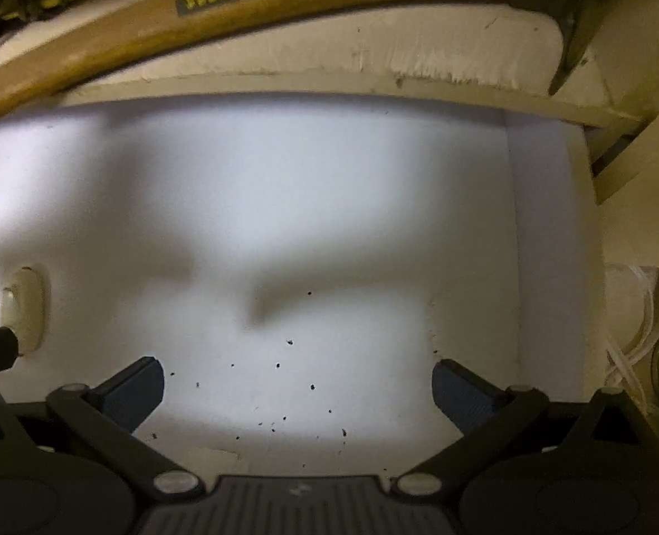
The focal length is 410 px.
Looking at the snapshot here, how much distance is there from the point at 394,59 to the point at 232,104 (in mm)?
114

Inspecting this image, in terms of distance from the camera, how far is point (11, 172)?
208 millimetres

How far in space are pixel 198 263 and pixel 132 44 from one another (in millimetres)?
107

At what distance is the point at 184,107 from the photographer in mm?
209

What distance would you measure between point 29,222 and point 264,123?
0.151 meters

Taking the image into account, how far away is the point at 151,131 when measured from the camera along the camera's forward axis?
0.207 m

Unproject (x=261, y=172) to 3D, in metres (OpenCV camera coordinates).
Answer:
(-0.032, -0.046, 0.198)

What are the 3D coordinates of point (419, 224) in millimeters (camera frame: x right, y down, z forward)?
(42, -20, 195)

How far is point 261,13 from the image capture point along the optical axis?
11.5 centimetres

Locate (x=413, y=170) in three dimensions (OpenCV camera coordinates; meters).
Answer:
(0.042, -0.047, 0.200)

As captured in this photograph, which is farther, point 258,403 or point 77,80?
point 258,403

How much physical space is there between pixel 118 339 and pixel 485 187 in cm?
19.9

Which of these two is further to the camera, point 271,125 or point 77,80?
point 271,125

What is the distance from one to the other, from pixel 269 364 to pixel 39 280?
0.138 meters

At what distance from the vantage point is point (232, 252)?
0.625ft

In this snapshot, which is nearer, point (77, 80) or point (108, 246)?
point (77, 80)

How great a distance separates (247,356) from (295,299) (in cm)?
3.3

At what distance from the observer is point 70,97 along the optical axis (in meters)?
0.120

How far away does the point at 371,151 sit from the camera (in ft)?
0.658

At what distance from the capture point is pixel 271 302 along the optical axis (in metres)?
0.186

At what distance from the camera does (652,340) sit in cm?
22.2
